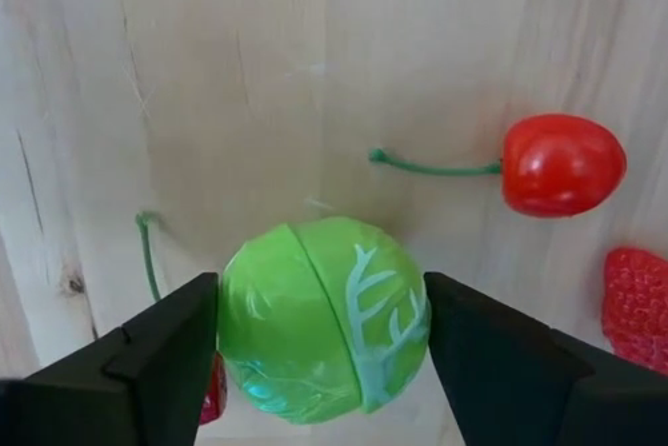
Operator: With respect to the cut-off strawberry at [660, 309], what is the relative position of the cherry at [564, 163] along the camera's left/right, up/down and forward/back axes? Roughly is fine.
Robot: 3 cm to the left, then 3 cm up, then 2 cm back
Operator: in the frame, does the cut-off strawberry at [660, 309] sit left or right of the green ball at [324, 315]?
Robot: Right
